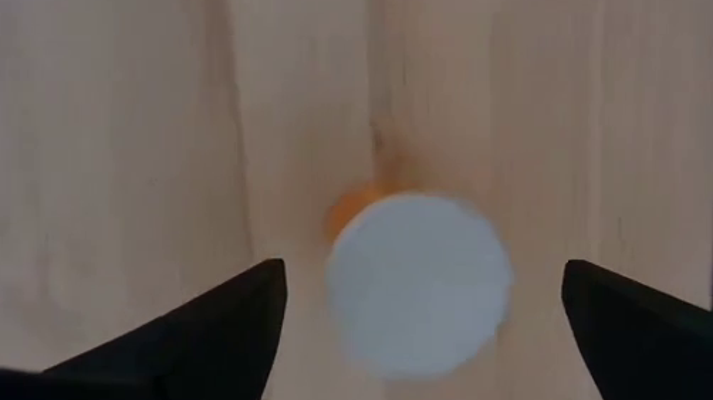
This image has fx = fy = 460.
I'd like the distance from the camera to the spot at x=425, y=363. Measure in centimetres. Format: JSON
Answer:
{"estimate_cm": 11.4}
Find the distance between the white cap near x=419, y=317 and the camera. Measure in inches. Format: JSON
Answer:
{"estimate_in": 4.4}
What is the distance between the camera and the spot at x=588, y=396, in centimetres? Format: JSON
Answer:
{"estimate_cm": 20.0}
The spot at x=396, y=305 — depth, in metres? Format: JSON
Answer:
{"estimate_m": 0.111}
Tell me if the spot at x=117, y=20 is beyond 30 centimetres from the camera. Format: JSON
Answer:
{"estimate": false}
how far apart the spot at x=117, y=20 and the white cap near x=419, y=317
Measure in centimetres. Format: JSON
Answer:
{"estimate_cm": 13.5}
